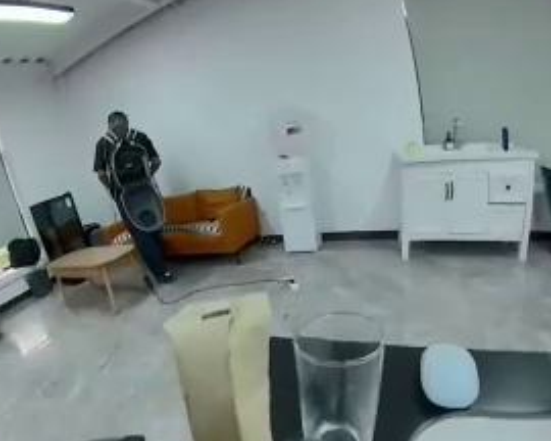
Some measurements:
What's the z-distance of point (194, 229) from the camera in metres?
2.90 metres
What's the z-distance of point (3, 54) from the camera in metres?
2.65 metres
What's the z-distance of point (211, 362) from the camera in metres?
0.11 metres
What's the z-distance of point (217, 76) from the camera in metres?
3.03 metres
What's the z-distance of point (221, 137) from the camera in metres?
3.19 metres
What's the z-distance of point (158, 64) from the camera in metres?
3.16 metres
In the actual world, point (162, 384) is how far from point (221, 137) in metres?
2.52 metres
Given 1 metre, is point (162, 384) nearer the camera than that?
no
